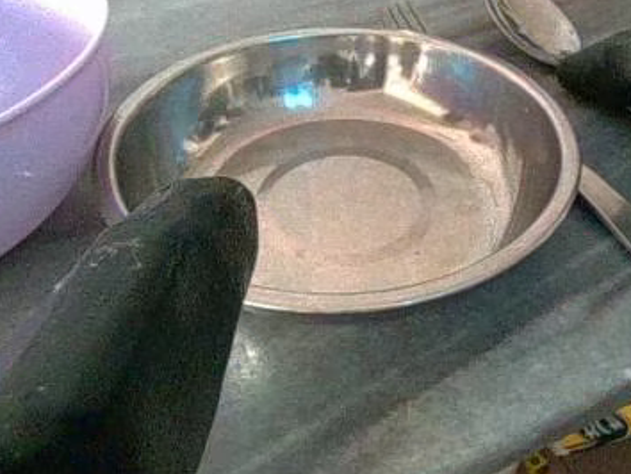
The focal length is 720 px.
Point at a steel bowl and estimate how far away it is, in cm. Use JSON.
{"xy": [409, 164], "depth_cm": 25.3}
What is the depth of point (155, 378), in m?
0.07
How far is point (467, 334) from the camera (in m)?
0.20
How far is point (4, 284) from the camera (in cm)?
20.0
